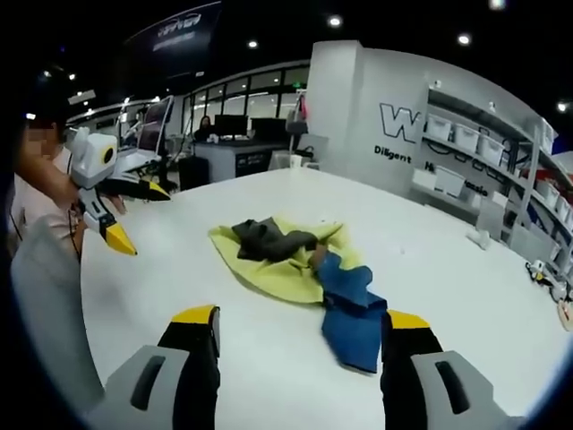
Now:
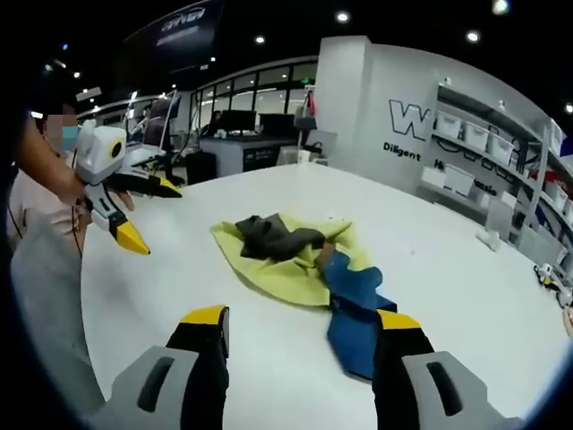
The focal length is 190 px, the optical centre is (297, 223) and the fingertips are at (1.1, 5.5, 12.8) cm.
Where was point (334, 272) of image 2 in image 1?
[327, 272]
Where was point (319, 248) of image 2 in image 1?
[312, 249]
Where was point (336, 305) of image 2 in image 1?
[330, 302]
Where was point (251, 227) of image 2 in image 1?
[247, 231]
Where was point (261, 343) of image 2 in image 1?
[259, 339]
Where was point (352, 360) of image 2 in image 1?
[346, 352]
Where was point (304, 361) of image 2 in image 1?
[301, 355]
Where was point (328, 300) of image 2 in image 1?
[321, 297]
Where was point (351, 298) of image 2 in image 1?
[344, 295]
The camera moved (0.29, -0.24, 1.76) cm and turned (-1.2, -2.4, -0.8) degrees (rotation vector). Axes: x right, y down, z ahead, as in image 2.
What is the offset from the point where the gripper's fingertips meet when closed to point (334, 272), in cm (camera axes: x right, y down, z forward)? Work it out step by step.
Same point in image 1: (327, 272)
Lens distortion: small
Without the rotation = (327, 272) rotated by (1.2, 2.4, 0.8) degrees = (334, 269)
Shift in y = 269 - 272 = -3 px, too small to triangulate
Depth by eye ~ 25.3 cm
Right of the camera ~ 5.2 cm
Down from the camera ~ 6.8 cm
Offset = (right, down, depth) - fingertips = (5.2, 6.8, 25.3) - (1.1, 5.5, 12.8) = (4.1, 1.3, 12.5) cm
Would the fingertips close on that exact spot? no
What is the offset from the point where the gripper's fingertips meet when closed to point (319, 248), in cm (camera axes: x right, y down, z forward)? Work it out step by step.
Same point in image 1: (312, 249)
Lens distortion: small
Without the rotation = (312, 249) rotated by (1.2, 2.4, 0.8) degrees = (320, 245)
Shift in y = 245 - 248 = -3 px, too small to triangulate
Depth by eye ~ 32.4 cm
Right of the camera = (x - centre x) * depth / focal length = (319 - 297) * 32.4 / 190 = 3.8 cm
Down from the camera = (y - centre y) * depth / focal length = (248 - 223) * 32.4 / 190 = 4.3 cm
Offset = (right, down, depth) - fingertips = (3.8, 4.3, 32.4) - (1.1, 5.5, 12.8) = (2.7, -1.2, 19.6) cm
Would the fingertips close on that exact spot? no
